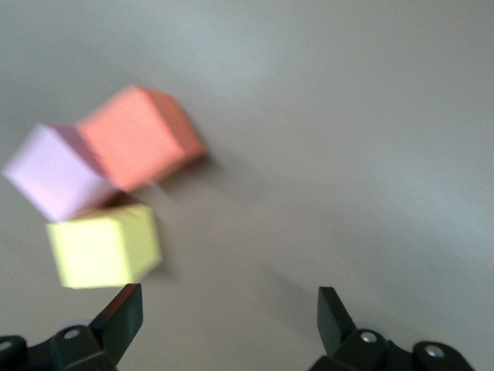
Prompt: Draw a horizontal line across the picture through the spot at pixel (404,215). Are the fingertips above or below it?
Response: below

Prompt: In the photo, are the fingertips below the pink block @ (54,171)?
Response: yes

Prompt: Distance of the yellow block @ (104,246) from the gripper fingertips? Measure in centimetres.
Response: 14.6cm

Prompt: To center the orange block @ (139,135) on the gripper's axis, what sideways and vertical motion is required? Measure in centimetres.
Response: 7.6cm to the left, 9.7cm up

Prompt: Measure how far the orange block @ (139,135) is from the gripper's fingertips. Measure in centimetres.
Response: 14.5cm

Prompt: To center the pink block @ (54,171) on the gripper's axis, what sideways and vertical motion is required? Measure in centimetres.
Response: 15.1cm to the left, 6.9cm up

